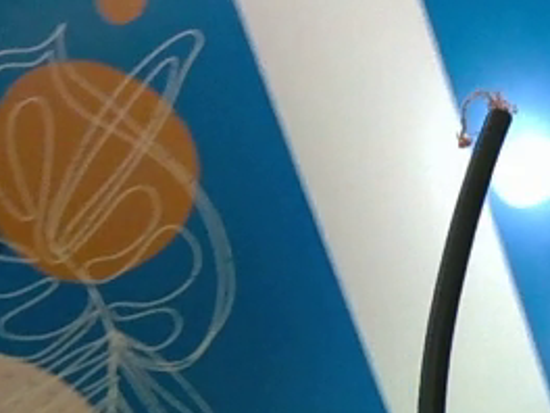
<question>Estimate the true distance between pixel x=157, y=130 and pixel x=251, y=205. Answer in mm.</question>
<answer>Approximately 86 mm.</answer>
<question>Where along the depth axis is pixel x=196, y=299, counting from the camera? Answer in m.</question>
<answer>Approximately 0.639 m.</answer>
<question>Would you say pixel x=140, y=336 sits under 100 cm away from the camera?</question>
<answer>Yes.</answer>
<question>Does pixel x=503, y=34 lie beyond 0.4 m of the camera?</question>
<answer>Yes.</answer>
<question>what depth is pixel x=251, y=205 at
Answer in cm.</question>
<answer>Approximately 62.1 cm.</answer>
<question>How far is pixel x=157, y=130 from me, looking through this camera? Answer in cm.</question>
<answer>Approximately 62.2 cm.</answer>
